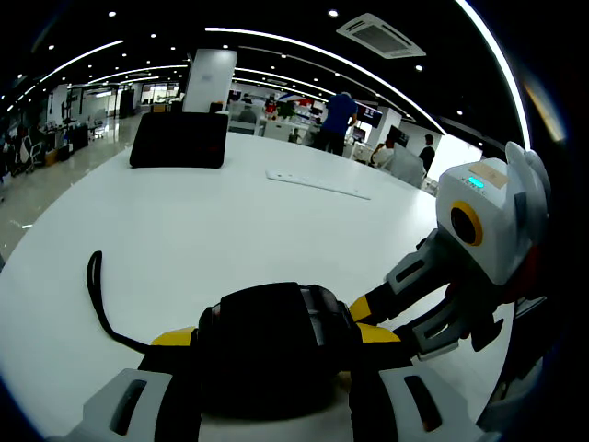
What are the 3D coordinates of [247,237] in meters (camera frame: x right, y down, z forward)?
(-0.046, 0.003, 0.243)

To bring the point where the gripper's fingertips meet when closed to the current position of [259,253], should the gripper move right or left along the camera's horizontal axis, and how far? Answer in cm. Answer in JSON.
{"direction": "left", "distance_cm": 3.2}

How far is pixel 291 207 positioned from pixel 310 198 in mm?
77

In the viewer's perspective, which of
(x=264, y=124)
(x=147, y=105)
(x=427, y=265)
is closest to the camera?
(x=427, y=265)

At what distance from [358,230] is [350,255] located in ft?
0.29

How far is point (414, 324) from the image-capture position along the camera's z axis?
113mm

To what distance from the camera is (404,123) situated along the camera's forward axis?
17.545ft

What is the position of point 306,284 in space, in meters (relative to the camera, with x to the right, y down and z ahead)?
(0.024, 0.053, 0.205)

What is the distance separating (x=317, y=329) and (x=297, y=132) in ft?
11.48

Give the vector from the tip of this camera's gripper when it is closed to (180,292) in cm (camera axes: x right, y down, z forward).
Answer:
(-9.6, -0.7, 3.9)

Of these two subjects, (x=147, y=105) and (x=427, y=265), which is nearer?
(x=427, y=265)

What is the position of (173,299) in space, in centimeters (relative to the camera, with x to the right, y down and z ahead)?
(-9.7, 5.7, 14.6)

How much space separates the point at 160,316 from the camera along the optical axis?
12.9 centimetres

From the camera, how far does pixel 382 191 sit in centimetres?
65.2

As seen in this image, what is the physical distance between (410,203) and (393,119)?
6732mm

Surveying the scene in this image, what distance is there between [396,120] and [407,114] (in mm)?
494

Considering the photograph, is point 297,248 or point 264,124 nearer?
point 297,248

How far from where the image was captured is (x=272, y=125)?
9.345 ft

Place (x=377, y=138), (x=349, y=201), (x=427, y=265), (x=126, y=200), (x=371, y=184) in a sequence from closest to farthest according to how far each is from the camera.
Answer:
1. (x=427, y=265)
2. (x=126, y=200)
3. (x=349, y=201)
4. (x=371, y=184)
5. (x=377, y=138)

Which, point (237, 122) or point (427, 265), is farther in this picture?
point (237, 122)

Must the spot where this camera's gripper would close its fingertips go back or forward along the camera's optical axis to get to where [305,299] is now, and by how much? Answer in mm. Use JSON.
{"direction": "back", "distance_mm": 31}

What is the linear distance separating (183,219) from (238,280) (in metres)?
0.12

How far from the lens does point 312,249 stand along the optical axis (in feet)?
0.84

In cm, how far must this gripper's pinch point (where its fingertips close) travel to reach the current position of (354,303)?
6.4

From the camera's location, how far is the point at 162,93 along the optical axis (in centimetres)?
379.7

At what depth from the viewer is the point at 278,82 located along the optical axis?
510.2 centimetres

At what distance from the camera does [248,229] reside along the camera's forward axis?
0.25m
